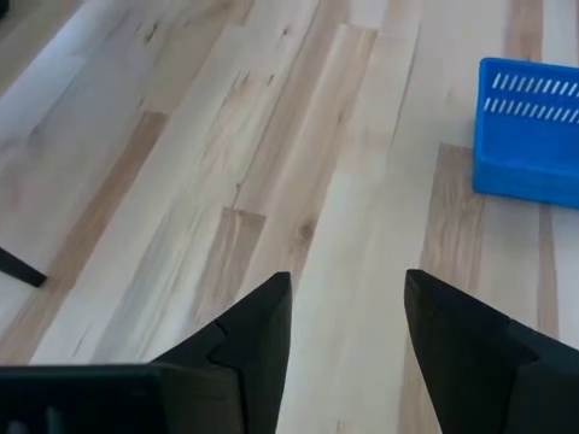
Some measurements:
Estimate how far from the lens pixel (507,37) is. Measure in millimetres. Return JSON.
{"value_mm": 421}
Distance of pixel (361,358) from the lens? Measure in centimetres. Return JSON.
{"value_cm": 27.8}
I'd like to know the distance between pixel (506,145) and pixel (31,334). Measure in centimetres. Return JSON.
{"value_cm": 43.2}
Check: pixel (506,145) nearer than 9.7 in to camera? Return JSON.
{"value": false}
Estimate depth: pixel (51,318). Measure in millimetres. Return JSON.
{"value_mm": 313}
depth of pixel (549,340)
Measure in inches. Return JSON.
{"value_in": 2.5}
